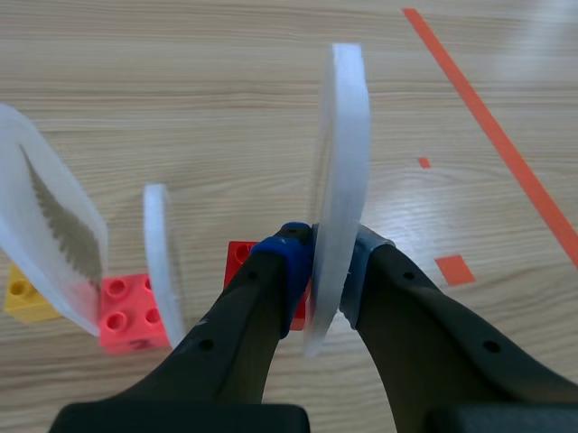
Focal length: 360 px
**Question:** From the camera's point of view, which is nearer: the white leaf card located at (342, 162) or the yellow block located at (26, 299)?
**Answer:** the white leaf card

**Question:** The red block located at (122, 314) — how long is it in millimeters?
**Answer:** 34 mm

**Question:** How far back from the lens is the red block located at (122, 314) in millimeters?
**Answer:** 156 mm

